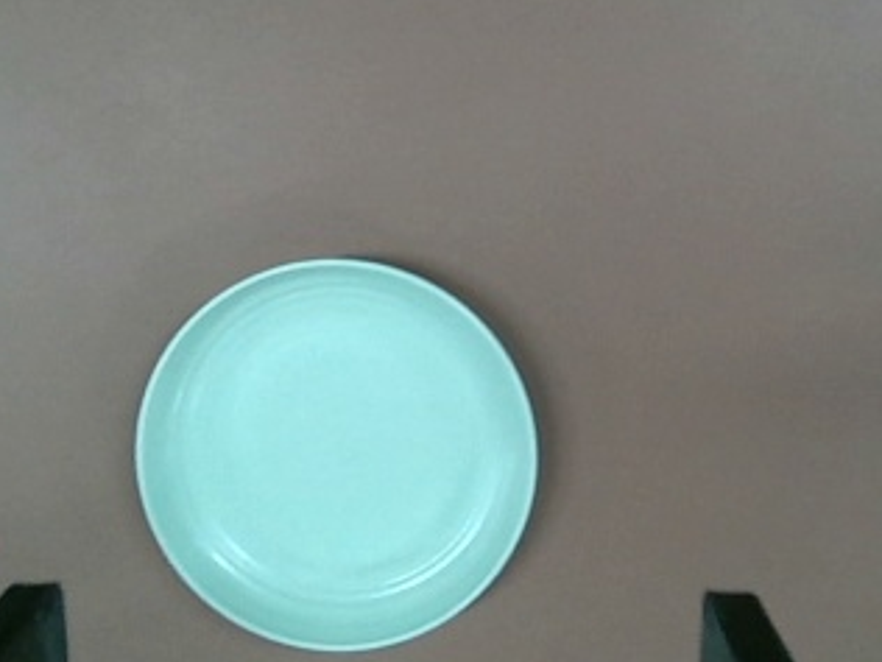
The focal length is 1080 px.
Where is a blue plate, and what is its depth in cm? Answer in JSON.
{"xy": [336, 439], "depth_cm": 55.5}
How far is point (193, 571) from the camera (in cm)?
54.7
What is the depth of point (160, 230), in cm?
55.3
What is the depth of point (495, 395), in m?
0.543
